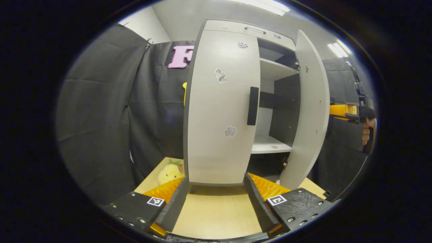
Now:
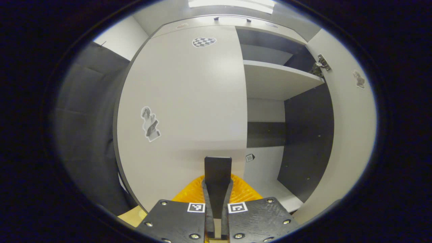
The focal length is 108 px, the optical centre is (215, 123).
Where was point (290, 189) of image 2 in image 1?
[279, 140]
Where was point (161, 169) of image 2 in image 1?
[225, 97]
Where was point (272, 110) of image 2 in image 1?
[266, 85]
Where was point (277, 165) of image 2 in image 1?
[268, 122]
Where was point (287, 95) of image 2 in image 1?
[276, 77]
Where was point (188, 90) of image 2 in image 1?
[239, 67]
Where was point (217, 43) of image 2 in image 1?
[249, 48]
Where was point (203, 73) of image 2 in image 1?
[245, 62]
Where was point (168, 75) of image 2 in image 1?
[230, 58]
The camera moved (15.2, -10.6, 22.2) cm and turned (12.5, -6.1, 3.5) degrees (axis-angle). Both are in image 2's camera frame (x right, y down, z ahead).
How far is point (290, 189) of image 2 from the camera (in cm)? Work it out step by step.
Match in image 1: (279, 140)
Lens distortion: too large to triangulate
Estimated depth ≈ 28.4 cm
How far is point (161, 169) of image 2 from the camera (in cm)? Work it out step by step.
Match in image 1: (225, 97)
Lens distortion: too large to triangulate
Estimated depth ≈ 13.9 cm
